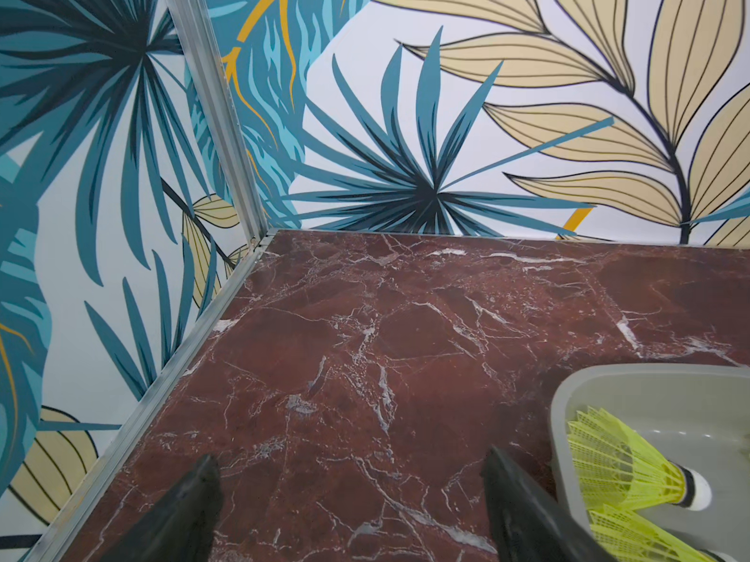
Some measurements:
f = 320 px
Query: Needed: the hand-frame displacement taking the fingertips to the pinched shuttlecock at <625, 475>. [mm] Return JSON. Positive means left and up and forward.
Result: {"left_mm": -172, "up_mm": -102, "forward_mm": 64}
Query: what sideways move puts the gripper in line with the shallow grey-beige plastic tray at <701, 410> in mm? Return JSON. Use signs: + is left.
Result: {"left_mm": -269}
Query: Moving forward 49 mm along where it's aimed, does the hand stay short of the shallow grey-beige plastic tray at <701, 410>? Return JSON.
Result: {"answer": true}
